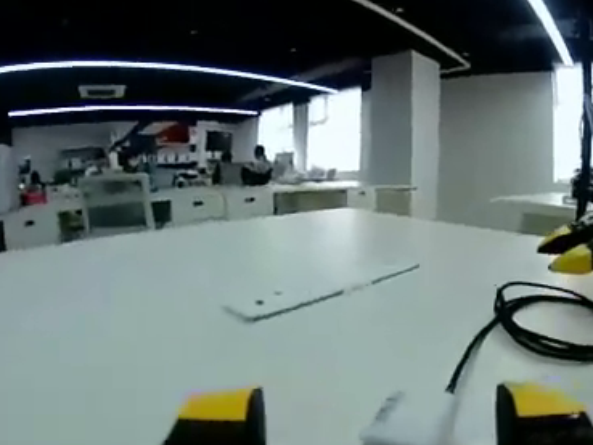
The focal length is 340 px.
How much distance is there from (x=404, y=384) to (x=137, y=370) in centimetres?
20.7

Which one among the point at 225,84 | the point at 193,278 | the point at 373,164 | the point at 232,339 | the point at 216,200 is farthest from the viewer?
the point at 225,84

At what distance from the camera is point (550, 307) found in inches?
11.79

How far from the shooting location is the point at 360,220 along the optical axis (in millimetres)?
984

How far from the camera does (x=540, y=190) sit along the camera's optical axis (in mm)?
3920

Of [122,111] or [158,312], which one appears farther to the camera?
[122,111]

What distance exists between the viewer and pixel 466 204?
16.033ft

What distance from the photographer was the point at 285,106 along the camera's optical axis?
21.939 ft

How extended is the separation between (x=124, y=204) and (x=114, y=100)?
5.188m

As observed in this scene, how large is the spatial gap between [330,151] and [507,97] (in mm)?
3266

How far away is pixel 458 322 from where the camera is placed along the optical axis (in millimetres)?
300

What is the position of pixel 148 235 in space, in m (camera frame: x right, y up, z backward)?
(-0.381, -0.029, -0.807)

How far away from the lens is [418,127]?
14.221 ft

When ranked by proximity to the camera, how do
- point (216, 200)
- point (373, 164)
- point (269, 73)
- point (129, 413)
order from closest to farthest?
point (129, 413), point (216, 200), point (373, 164), point (269, 73)

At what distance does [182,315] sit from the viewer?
34.3 cm

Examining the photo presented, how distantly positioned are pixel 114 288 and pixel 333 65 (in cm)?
546.6

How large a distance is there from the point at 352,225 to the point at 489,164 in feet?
15.278

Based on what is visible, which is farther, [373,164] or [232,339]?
[373,164]

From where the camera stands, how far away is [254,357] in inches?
10.26

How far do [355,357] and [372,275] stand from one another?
0.216 metres

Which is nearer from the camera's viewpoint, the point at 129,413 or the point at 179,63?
the point at 129,413

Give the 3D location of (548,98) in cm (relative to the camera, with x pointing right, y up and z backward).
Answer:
(353.9, 189.6, -367.7)

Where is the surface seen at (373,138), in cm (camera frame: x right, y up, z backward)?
(110.3, 124.0, -480.4)
